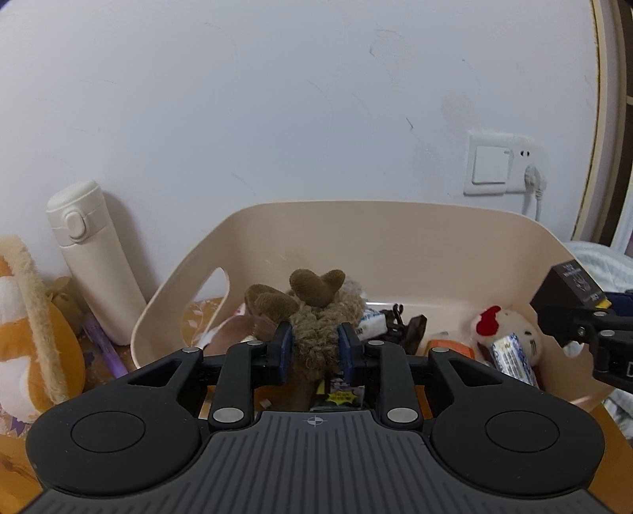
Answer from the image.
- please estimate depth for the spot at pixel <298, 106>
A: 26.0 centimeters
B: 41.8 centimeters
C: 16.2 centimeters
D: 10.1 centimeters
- A
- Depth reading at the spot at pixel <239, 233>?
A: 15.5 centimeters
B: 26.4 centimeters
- B
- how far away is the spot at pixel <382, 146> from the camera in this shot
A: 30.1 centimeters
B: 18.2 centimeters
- A
